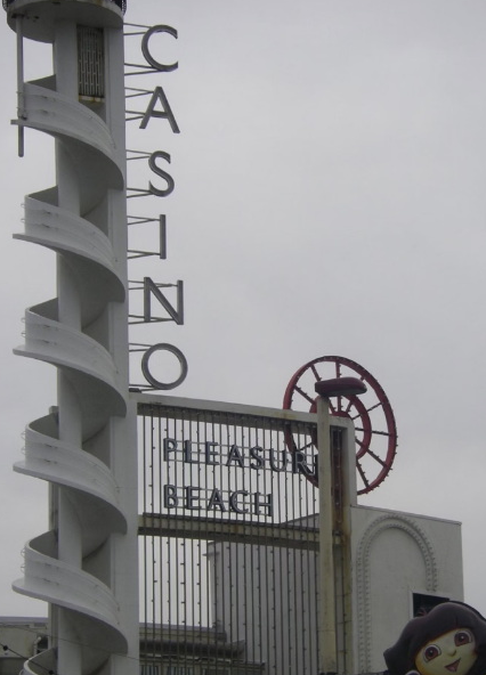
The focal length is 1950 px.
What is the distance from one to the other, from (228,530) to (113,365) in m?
5.63

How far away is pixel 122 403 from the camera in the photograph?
50727mm

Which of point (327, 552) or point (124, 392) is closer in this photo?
point (327, 552)

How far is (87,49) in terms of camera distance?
173ft

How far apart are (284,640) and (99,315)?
10309mm

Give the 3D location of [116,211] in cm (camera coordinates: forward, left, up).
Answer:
(5243, 338, 338)

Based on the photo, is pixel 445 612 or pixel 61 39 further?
pixel 61 39

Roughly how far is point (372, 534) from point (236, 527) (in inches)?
167

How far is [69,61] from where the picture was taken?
2054 inches

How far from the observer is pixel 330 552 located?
130 feet

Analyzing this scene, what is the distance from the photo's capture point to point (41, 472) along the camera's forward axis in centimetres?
4880

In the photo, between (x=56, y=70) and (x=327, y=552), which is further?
(x=56, y=70)

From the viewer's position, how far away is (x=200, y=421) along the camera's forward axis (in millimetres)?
53103

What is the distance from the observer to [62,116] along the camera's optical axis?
168 ft

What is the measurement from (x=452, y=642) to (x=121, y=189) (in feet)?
52.9

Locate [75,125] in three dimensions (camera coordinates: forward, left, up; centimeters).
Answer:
(5114, 437, 554)

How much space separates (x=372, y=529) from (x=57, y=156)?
1362 centimetres

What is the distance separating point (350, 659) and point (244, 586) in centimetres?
367

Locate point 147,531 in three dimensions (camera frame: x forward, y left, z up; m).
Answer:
(51.18, 2.49, -5.09)

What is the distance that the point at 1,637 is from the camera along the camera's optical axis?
60165 millimetres

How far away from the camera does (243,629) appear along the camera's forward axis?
180 ft
